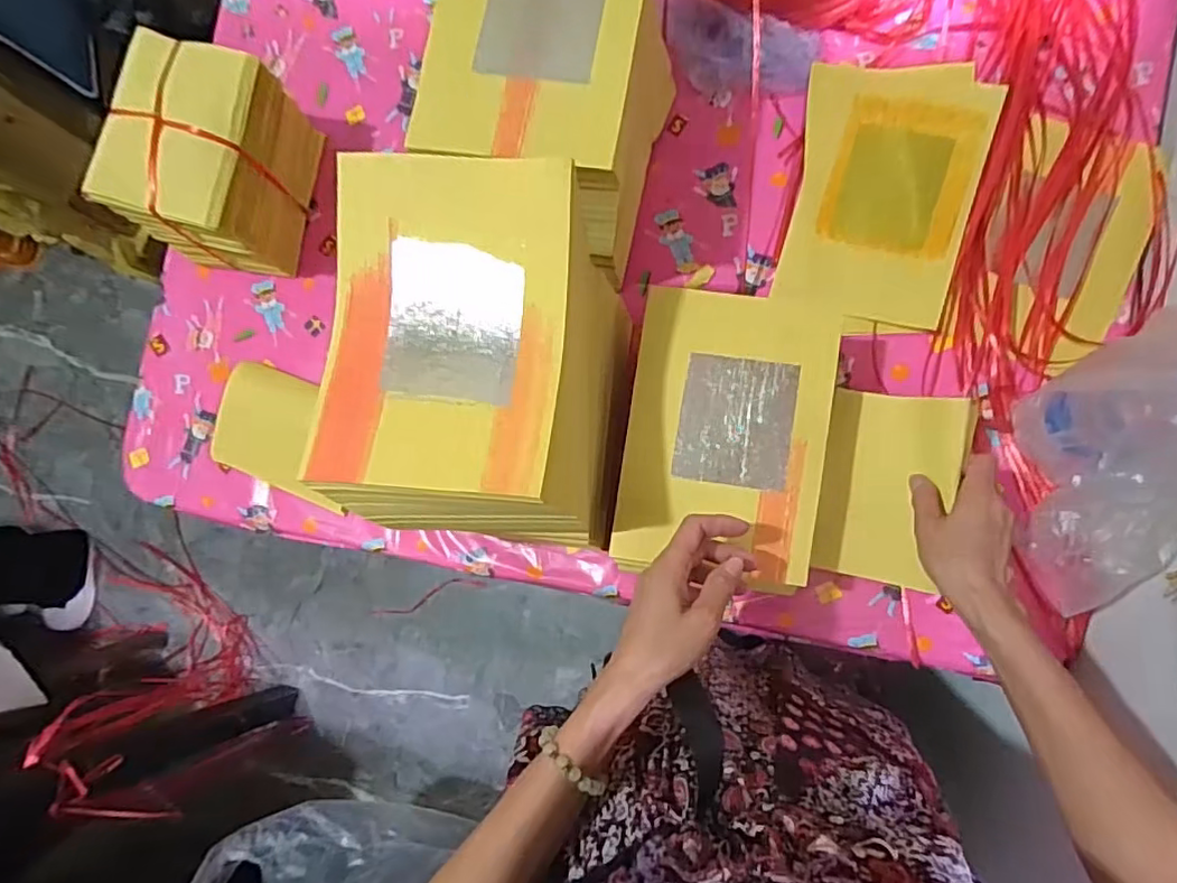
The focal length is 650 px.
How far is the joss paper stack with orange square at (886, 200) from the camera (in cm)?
62.7
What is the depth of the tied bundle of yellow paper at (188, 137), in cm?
63.6
